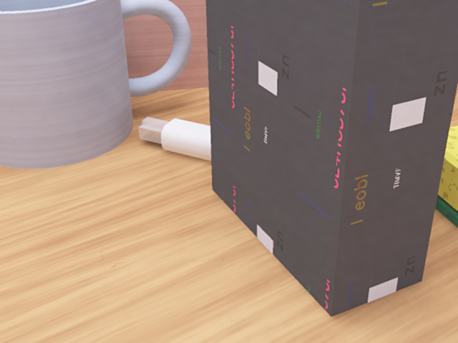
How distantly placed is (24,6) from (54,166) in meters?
0.099

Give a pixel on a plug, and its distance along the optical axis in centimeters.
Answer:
(178, 136), 29.8 centimeters

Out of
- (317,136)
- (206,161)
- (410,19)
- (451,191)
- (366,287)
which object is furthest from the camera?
(206,161)

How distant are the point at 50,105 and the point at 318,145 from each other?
147mm

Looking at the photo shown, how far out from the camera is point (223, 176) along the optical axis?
0.258 m

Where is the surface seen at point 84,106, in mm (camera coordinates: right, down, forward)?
(-68, -31, 288)

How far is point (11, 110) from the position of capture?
11.02 inches

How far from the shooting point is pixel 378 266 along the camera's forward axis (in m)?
0.202

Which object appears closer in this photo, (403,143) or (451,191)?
(403,143)

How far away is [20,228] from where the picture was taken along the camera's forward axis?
0.252 m

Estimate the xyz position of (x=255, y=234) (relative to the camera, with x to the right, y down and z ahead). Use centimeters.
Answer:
(1.1, 2.5, 24.2)

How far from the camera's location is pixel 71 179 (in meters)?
0.286

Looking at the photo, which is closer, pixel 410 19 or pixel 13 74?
pixel 410 19

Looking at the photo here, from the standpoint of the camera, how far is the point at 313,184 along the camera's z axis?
192 mm

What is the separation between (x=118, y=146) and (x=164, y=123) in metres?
0.028

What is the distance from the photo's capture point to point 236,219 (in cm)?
25.5

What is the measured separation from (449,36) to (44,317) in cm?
15.5

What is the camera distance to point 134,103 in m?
0.362
